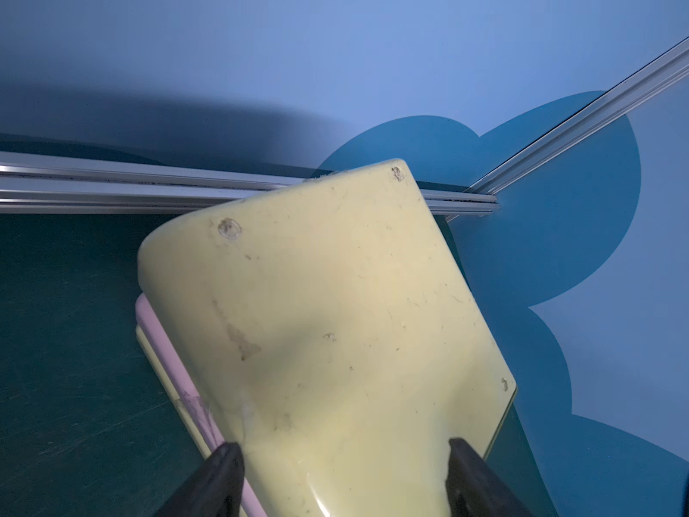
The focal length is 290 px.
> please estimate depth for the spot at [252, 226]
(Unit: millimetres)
Its depth is about 140 mm.
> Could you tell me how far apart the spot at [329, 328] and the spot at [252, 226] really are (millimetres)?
About 61 mm apart.
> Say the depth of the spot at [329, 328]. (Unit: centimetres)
Somewhere near 14.7 cm.
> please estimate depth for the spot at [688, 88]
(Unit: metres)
It's about 0.422 m away.
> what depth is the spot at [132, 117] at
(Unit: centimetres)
Approximately 25.7 cm.
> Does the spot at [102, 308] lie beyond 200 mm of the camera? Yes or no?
yes
